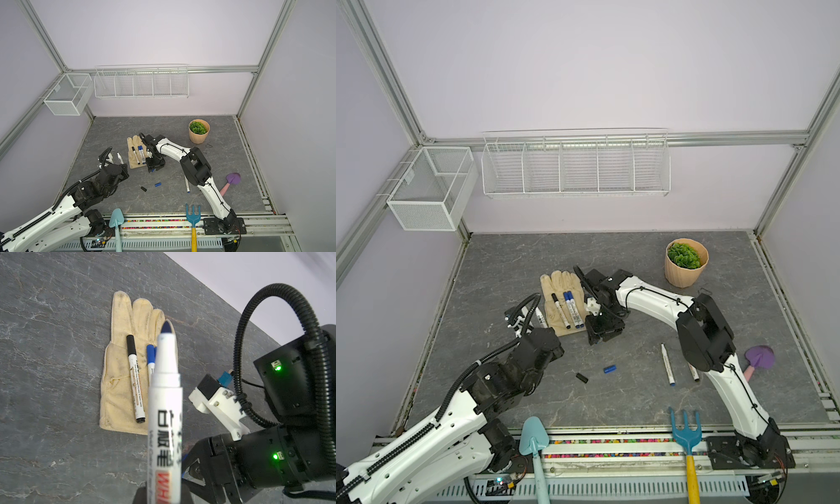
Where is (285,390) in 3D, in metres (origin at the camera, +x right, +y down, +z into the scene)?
(0.100, 0.011, 0.168)

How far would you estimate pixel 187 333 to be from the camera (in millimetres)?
428

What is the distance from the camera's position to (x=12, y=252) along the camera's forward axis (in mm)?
288

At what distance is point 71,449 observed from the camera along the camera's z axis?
22.4 centimetres

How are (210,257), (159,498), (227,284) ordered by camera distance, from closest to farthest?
(159,498) → (210,257) → (227,284)

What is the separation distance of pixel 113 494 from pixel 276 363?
22.9cm

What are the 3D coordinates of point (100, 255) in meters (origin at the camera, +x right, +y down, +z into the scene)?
(-0.134, -0.226, 0.383)

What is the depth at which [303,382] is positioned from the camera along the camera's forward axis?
158 millimetres

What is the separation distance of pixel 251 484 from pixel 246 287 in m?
0.506

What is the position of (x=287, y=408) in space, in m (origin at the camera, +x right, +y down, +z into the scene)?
(0.104, 0.025, 0.169)

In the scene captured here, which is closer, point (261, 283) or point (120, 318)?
point (120, 318)

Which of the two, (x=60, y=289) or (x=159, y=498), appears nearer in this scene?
(x=159, y=498)

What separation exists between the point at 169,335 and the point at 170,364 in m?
0.011

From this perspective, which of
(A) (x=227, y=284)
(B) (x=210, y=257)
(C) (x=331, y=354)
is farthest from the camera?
(A) (x=227, y=284)

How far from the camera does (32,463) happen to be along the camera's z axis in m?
0.198

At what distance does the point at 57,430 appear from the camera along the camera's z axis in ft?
0.734

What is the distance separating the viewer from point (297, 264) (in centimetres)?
50.5

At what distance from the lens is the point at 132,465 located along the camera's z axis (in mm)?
253

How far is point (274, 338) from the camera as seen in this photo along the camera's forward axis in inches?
25.44

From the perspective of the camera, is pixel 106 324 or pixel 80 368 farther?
pixel 106 324

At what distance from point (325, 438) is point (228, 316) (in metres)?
0.452

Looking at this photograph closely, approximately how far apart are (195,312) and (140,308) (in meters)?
0.163

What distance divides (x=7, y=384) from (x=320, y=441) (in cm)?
32.6
